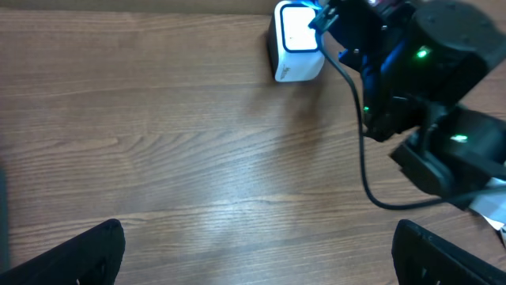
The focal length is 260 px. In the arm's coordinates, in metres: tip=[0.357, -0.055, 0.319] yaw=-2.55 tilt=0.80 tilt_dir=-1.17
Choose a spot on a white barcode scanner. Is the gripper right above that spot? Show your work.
White barcode scanner: pixel (297, 58)
Spot straight below the gripper: (213, 231)
Offset right in the image ≈ 0.128 m
Offset up in the image ≈ 0.287 m
Image right, in the arm's axes = (cos(yaw), sin(yaw)) = (cos(-2.55), sin(-2.55)) = (-0.830, -0.558)
Image up, in the arm's axes = (-sin(yaw), cos(yaw)) = (0.558, -0.830)
Move = offset right × image right + offset up × image up = 0.128 × (-0.830, -0.558) + 0.287 × (0.558, -0.830) = (0.054, -0.310) m
Goal = tip + move = (0.357, -0.055) + (0.054, -0.310) = (0.411, -0.365) m
Length of the move = √(0.054² + (-0.310)²) = 0.315 m
Lined up (within 0.02 m)? 0.315 ≥ 0.02, so no
